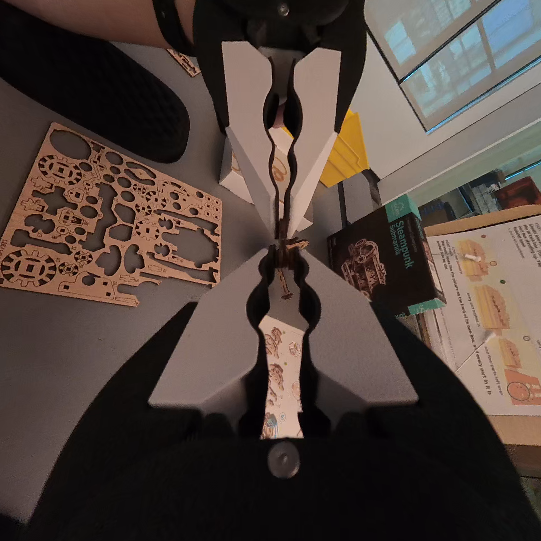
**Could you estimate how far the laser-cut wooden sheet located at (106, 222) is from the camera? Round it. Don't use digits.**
twenty-seven centimetres

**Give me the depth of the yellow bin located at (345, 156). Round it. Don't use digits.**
fifty-five centimetres

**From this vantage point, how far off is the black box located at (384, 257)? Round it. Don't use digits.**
forty-two centimetres

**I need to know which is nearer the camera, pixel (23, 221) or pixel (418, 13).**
pixel (23, 221)

